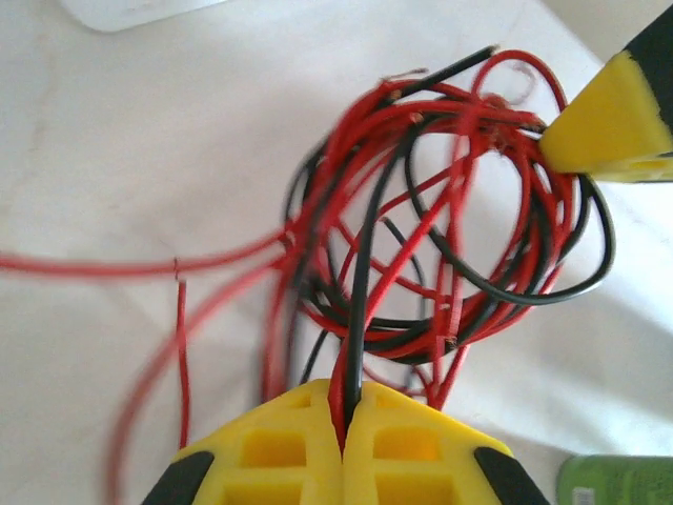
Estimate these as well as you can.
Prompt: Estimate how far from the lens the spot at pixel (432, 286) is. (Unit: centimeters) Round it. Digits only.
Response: 24

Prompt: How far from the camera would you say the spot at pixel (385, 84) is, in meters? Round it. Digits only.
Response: 0.14

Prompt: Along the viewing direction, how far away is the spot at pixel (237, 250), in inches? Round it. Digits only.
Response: 8

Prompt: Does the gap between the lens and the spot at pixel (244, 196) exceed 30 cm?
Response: no

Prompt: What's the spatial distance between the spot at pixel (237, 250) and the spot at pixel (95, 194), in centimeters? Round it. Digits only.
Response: 7

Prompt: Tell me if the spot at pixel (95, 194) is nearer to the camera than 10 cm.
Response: no

